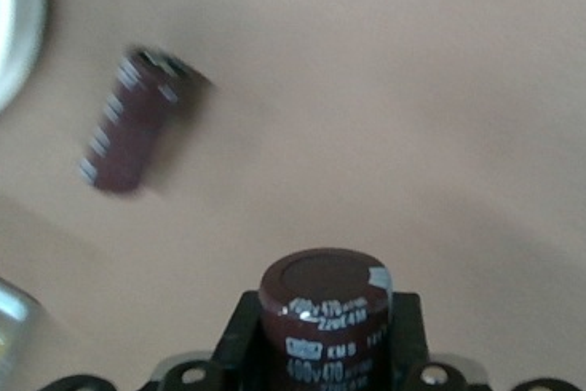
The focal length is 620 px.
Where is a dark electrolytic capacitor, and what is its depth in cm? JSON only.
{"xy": [150, 83], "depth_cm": 25.6}
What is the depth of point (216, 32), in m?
0.28
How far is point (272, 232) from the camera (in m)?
0.29
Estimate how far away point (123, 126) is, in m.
0.26
